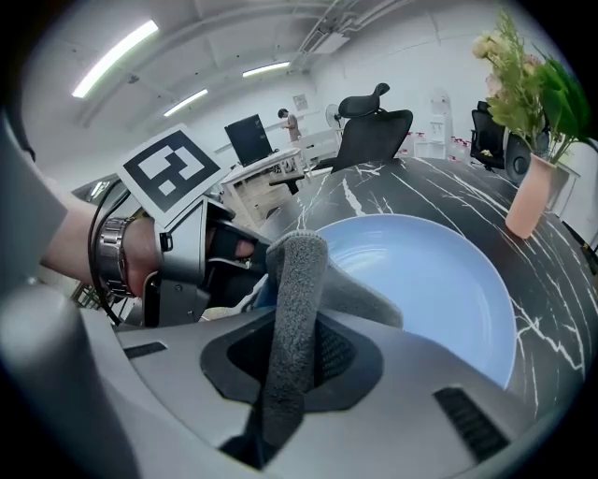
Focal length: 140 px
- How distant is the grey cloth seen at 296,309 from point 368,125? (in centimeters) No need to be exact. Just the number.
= 90
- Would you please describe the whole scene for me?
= A gripper holds a piece of grey cloth near a blue plate on a black table with white veining. A vase of flowers stands on the table, and an arm wearing a watch is visible on the left beside a black-and-white square marker. In the background there are office chairs, a monitor on a desk and a person in a white room with ceiling lights.
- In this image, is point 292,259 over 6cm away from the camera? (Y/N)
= Y.
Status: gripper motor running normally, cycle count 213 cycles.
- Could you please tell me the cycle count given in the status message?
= The cycle count is 213 cycles.
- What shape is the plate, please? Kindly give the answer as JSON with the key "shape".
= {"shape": "round"}
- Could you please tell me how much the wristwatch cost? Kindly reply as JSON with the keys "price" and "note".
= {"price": null, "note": "The price of the wristwatch can't be determined from the photo."}
